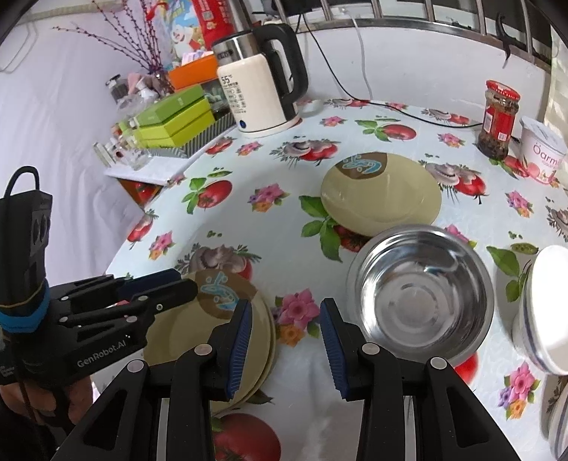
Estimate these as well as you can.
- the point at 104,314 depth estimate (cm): 10
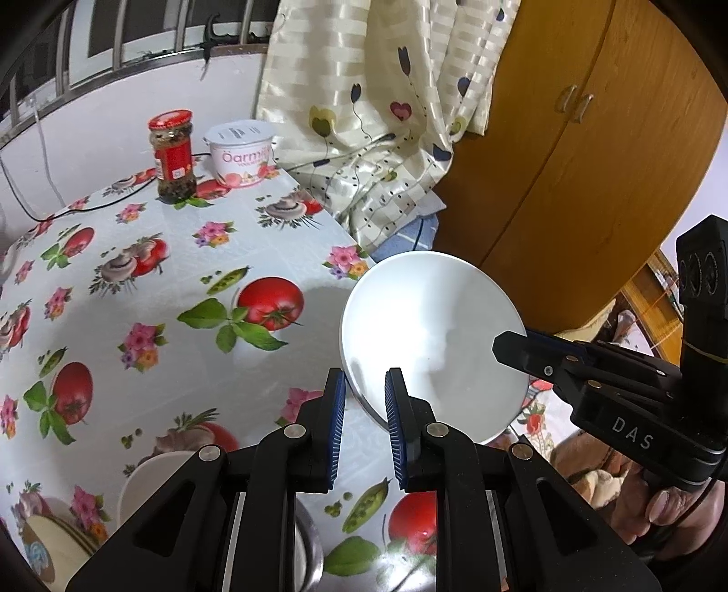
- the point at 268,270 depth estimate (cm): 29
